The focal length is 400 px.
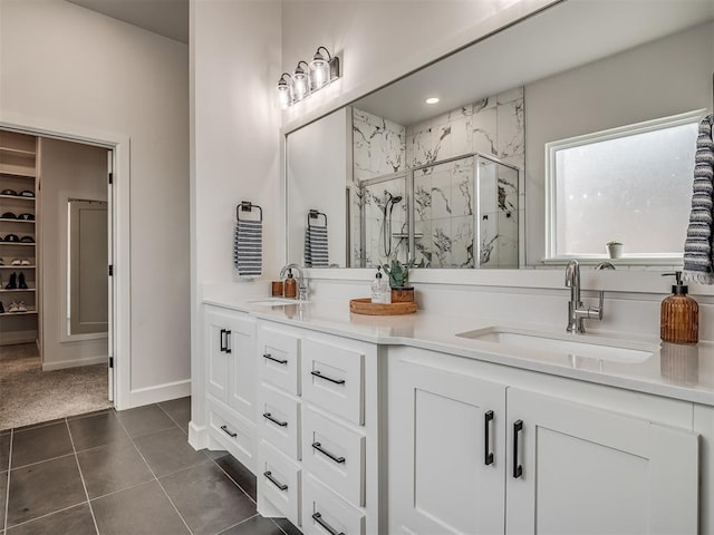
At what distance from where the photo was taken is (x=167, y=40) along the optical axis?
330 centimetres

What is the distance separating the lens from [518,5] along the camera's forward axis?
5.08 ft

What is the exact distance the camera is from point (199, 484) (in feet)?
6.50

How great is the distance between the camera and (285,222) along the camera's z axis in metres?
2.88

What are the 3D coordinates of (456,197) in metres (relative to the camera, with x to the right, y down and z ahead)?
(0.45, -0.31, 1.80)

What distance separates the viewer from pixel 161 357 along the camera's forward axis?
324 cm

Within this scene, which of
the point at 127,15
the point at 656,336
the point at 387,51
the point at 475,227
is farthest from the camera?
the point at 127,15

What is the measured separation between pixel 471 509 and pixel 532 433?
0.30 metres

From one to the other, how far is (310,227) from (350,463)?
65.2 inches

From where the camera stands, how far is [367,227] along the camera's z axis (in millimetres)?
2250

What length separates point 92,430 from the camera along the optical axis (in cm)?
261

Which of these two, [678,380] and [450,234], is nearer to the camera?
[678,380]

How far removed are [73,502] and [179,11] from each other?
10.5ft

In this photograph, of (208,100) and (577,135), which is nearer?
(577,135)

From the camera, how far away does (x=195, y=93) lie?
247 cm

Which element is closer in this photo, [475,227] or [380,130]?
[475,227]

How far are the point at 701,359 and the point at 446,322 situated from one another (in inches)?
30.6

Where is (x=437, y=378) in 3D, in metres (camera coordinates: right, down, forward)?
(0.22, 0.31, 1.11)

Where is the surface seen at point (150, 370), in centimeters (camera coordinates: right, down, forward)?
(-165, 82, 318)

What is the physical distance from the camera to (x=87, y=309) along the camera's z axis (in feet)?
14.4

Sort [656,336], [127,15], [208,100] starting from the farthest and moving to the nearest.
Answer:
[127,15]
[208,100]
[656,336]

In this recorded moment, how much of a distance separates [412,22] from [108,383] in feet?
11.7

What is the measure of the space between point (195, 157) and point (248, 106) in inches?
22.0
